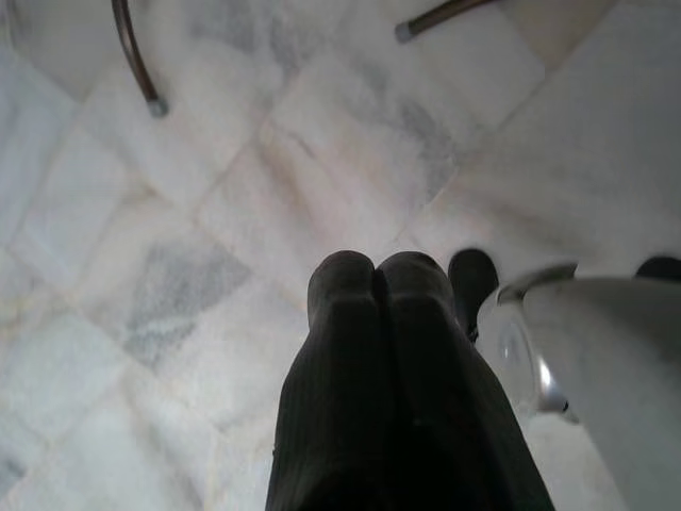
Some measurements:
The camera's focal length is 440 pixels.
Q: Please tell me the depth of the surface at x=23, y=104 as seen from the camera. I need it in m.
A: Approximately 0.745 meters.
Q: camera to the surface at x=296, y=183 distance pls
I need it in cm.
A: Roughly 67.2 centimeters from the viewpoint.
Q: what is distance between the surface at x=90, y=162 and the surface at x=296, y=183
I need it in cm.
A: I'd say 34.9 centimeters.
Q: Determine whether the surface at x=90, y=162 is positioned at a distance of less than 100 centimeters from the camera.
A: Yep
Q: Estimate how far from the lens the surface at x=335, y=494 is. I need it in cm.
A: It's about 6.1 centimeters away.
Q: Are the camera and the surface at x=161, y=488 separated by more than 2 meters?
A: Nope
